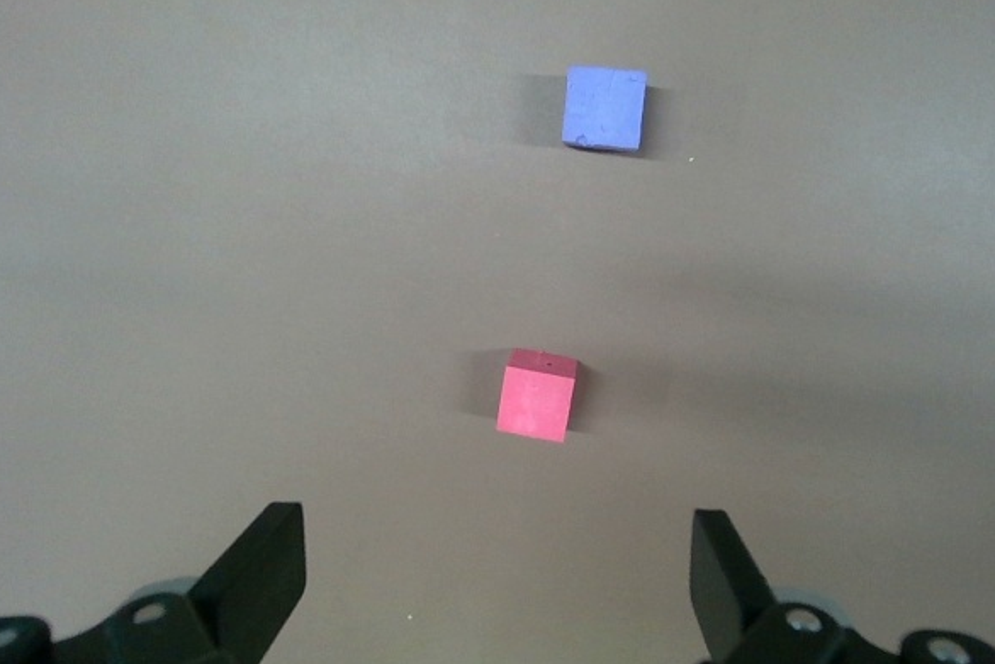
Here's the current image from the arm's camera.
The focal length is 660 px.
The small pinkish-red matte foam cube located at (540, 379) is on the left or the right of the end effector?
Right.

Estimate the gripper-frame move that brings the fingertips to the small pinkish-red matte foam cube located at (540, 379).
Right by 0.010 meters, then down by 0.042 meters, then forward by 0.393 meters.

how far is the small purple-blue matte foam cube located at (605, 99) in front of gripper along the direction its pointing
0.369 meters.

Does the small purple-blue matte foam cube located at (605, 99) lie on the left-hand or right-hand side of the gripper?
Right.

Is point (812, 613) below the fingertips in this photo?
Yes.

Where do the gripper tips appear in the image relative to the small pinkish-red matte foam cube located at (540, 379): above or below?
Below.

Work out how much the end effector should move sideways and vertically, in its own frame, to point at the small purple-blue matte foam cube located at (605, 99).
Right by 0.061 meters, then up by 0.186 meters.

